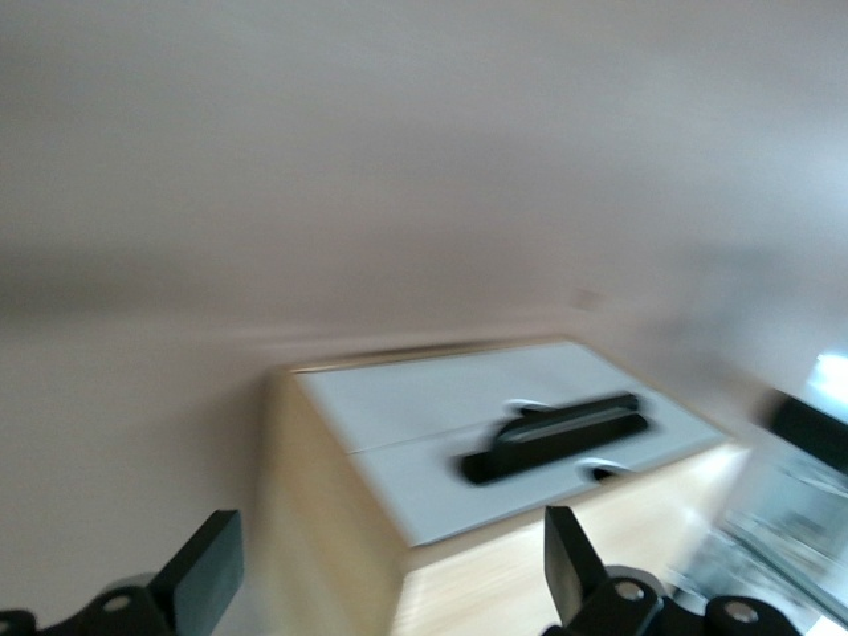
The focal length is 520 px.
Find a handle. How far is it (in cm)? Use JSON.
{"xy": [555, 437], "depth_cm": 35.5}
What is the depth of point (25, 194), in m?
0.268
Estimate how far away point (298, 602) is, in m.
0.373
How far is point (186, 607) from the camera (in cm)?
11.7
